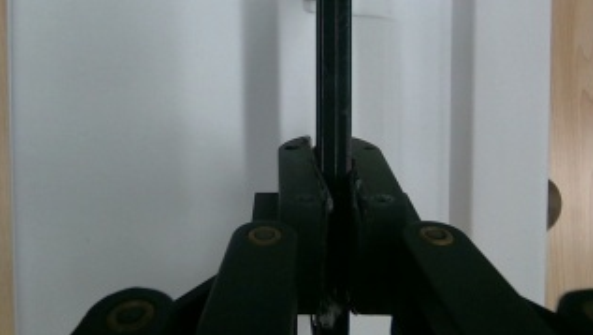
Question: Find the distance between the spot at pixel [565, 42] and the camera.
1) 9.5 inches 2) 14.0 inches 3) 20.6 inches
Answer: 2)

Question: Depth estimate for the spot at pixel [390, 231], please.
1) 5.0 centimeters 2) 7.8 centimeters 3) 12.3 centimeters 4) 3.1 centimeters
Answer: 2)

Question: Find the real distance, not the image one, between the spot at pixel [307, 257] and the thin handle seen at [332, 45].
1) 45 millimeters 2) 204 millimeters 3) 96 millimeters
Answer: 1)

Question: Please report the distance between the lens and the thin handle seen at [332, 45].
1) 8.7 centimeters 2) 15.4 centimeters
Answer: 1)

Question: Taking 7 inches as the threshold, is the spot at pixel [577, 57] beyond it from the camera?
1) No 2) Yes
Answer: 2)

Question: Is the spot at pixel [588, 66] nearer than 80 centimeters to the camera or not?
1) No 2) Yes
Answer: 2)

